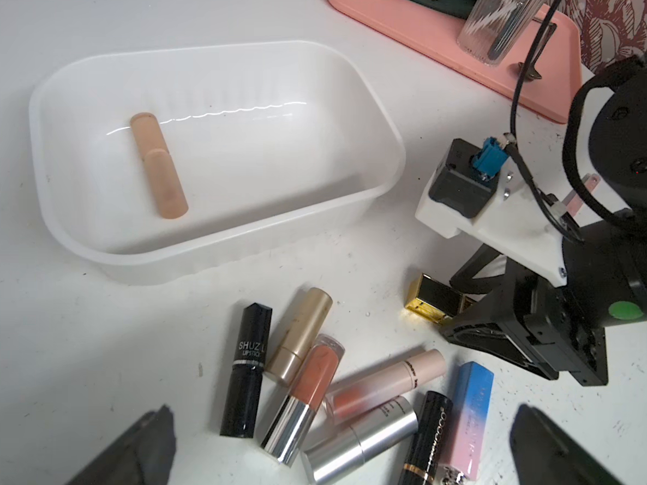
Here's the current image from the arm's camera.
Prompt: Straight-line check: does the tan tube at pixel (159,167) lie more than 20 cm from the fingertips? Return a boolean.
Response: True

Prompt: In the wrist camera's frame, what's the left/right, up/down and forward/back translation from the white storage box at pixel (282,140) to the tan tube at pixel (159,167)?
Response: Left: 8.3 cm, then down: 3.3 cm, then back: 6.8 cm.

